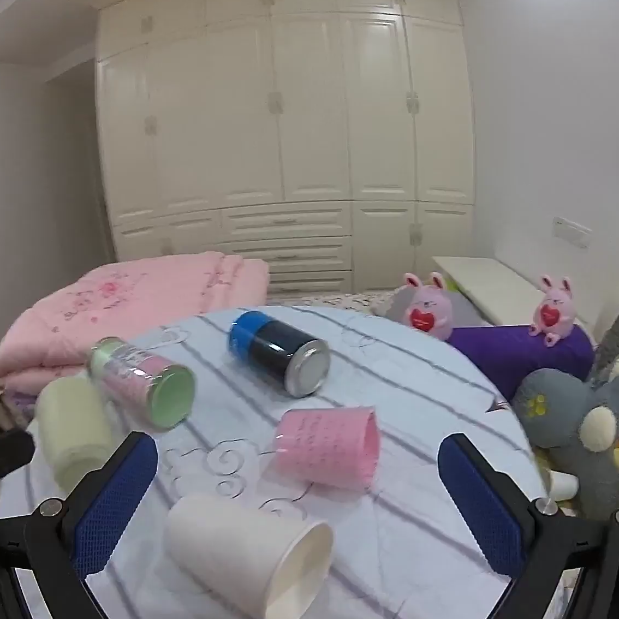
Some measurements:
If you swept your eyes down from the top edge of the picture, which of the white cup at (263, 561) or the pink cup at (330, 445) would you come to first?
the pink cup
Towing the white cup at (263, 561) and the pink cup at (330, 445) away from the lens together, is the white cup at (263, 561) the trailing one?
yes
